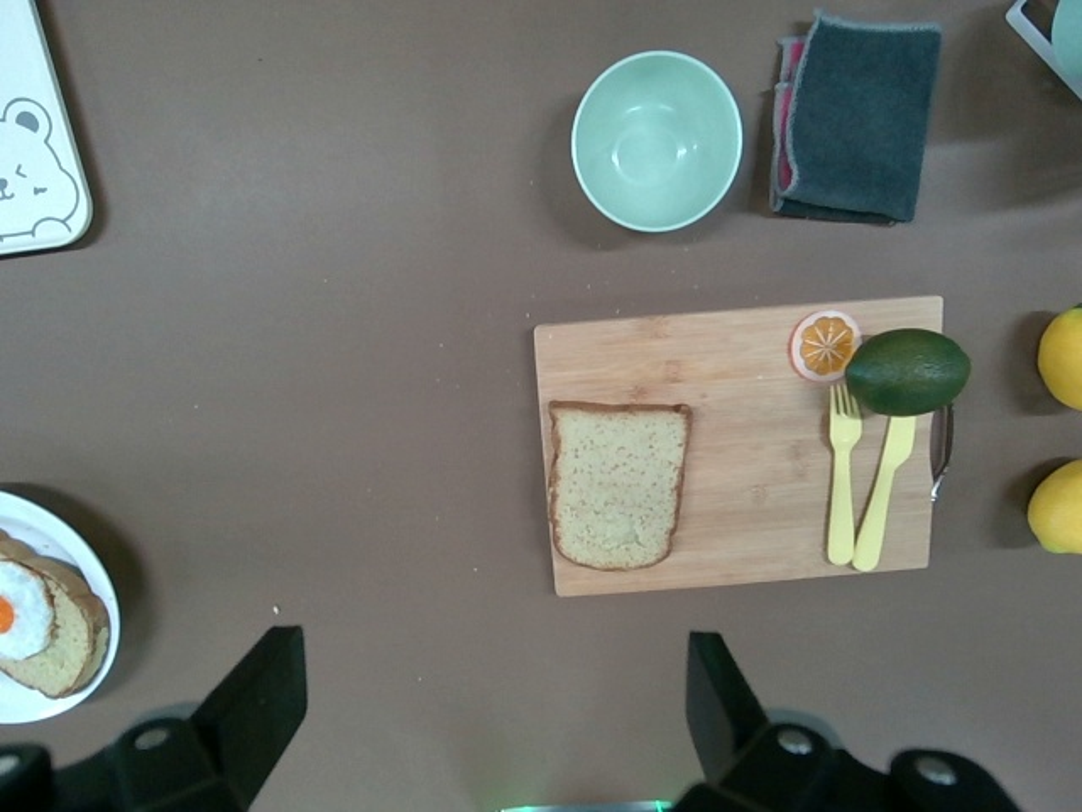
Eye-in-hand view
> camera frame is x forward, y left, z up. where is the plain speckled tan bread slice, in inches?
21.8, -2.5, -2.5
